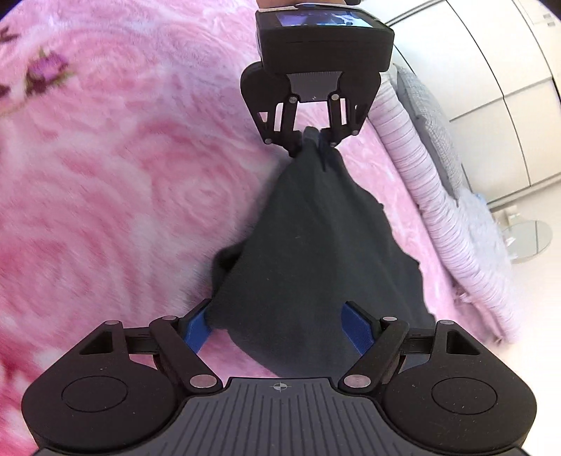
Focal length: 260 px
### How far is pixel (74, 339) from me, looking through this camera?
9.3 cm

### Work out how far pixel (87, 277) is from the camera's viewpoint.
10.8 cm

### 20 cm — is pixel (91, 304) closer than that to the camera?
yes

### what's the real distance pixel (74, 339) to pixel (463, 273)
99.9 cm

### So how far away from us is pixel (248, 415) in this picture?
4.5 cm

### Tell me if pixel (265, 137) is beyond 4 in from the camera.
yes

